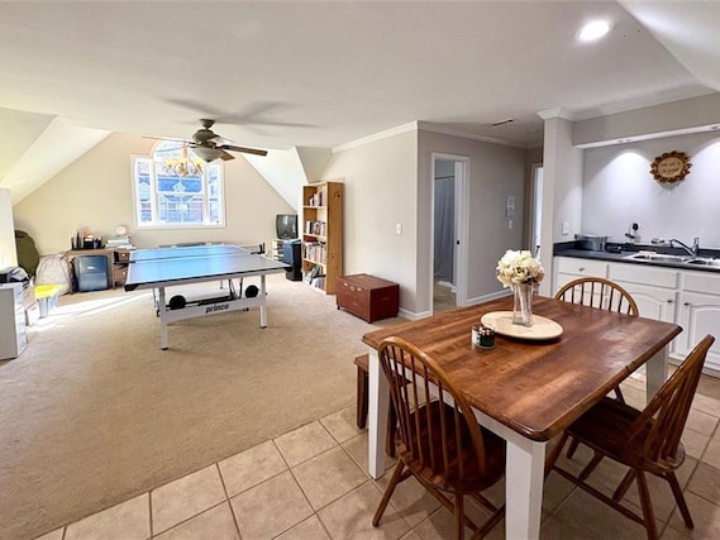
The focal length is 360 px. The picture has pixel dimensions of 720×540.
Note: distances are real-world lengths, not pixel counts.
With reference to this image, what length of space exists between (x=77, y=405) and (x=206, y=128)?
2.90 meters

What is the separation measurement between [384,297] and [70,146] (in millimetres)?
4649

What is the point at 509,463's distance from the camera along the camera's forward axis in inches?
44.2

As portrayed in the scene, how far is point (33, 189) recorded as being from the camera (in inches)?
218

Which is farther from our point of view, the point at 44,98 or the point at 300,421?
the point at 44,98

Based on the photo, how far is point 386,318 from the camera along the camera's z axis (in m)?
4.36

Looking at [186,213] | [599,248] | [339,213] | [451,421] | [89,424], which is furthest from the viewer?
[186,213]

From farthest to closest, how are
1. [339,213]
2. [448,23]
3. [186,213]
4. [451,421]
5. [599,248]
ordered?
[186,213] > [339,213] > [599,248] > [448,23] > [451,421]

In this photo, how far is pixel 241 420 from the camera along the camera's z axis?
2.31m

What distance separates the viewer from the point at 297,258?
21.7 ft

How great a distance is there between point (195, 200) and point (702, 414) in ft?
24.9

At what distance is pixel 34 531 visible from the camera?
153 centimetres

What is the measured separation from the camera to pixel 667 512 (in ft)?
5.12

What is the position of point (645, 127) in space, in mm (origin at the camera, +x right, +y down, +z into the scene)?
(2457, -1228, 3088)

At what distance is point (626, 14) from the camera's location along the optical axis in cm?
178

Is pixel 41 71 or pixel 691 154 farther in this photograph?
pixel 691 154

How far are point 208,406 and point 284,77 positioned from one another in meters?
2.40

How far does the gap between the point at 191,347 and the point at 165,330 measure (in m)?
0.29

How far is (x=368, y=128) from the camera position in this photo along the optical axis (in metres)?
4.30

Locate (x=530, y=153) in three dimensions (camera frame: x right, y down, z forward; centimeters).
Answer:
(247, -168, 521)

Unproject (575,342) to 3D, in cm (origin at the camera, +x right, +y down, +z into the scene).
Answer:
(95, 32, 160)

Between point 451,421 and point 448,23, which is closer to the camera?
point 451,421

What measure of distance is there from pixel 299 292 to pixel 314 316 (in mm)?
1324
